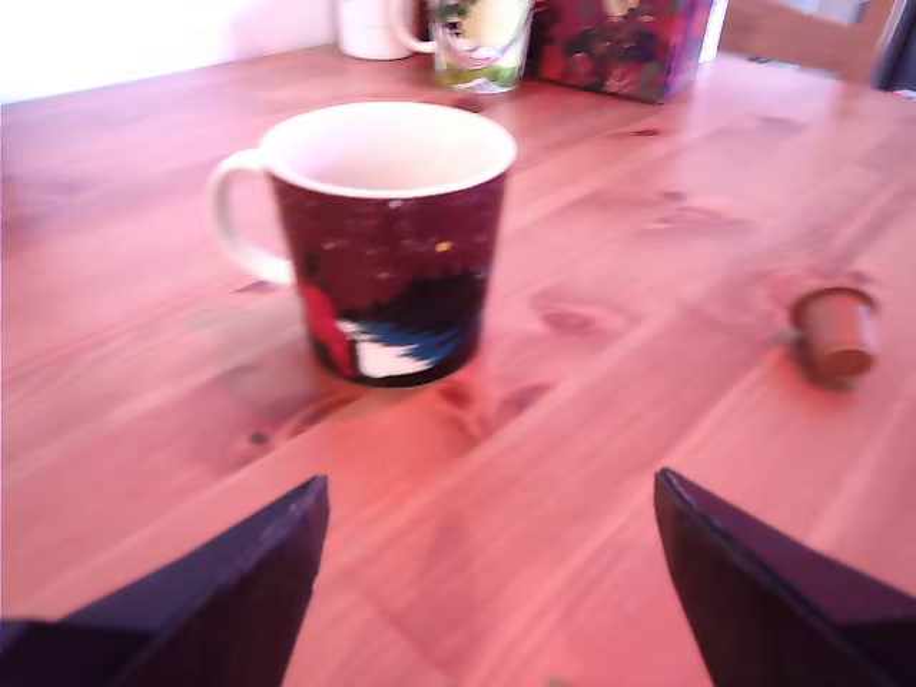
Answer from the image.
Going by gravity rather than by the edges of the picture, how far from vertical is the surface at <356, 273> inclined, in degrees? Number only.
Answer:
7
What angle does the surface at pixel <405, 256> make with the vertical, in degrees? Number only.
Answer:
7
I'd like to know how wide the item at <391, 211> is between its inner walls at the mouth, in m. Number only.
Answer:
0.077
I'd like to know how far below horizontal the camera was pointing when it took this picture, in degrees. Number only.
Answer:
37
